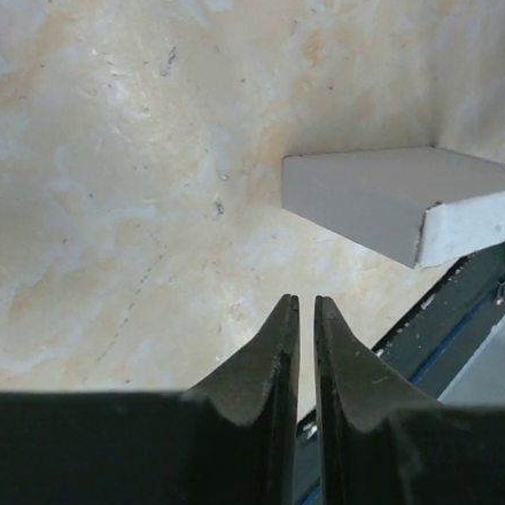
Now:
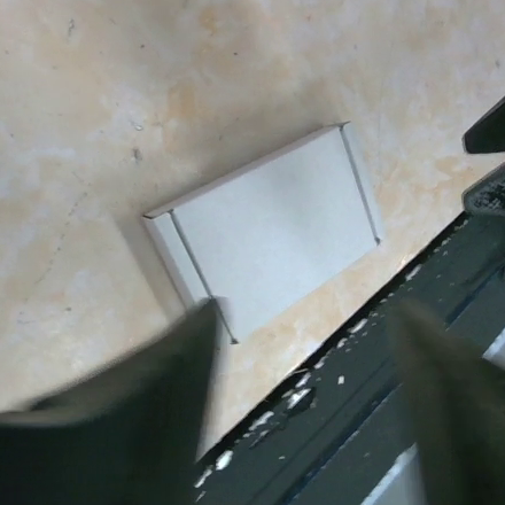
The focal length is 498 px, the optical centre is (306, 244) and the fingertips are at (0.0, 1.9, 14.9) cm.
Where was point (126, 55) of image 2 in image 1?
[225, 92]
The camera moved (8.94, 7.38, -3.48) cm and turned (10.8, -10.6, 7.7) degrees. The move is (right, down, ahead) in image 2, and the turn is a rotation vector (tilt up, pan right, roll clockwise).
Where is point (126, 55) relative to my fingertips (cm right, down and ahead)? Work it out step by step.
Same point in image 1: (225, 92)
Lens distortion: small
Corrected for the turn = (225, 92) rotated by (-10.8, 10.6, -7.7) degrees = (307, 197)
Parallax in x = 307 − 126 = 181 px
Pixels from centre = 307 − 306 = 1 px
Depth = (focal length × move right − pixels from centre × move ahead) / parallax = (498 × 8.94 − 1 × (-3.48)) / 181 = (4452.12 − (-3.48)) / 181 = 4455.6 / 181 = 24.6 cm
Right of the camera = (x − centre x) × depth / focal length = (126 − 306) × 24.6 / 498 = -8.9 cm
Down from the camera = (y − centre y) × depth / focal length = (55 − 244) × 24.6 / 498 = -9.3 cm
Offset = (right, down, depth) − fingertips = (-8.9, -9.3, 24.6) − (0.0, 1.9, 14.9) = (-8.9, -11.2, 9.7) cm
Between the fingers? no
